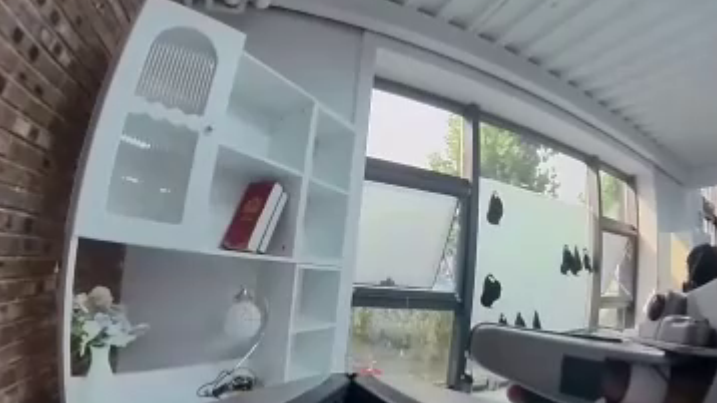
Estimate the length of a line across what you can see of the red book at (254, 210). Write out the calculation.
Actual span ~ 27.9 cm
Endpoints: (237, 249), (269, 180)
Span in pixels = sqrt((269 - 237)**2 + (249 - 180)**2) = 76 px
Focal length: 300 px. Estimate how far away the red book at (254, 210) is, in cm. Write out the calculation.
Depth = focal length * actual span / span in pixels = 300 * 27.9 / 76 = 110.1 cm
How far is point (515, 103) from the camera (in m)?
2.191
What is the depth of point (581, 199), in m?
2.756
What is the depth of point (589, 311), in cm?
265.5
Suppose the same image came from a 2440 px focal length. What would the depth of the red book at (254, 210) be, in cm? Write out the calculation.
Depth = focal length * actual span / span in pixels = 2440 * 27.9 / 76 = 895.7 cm
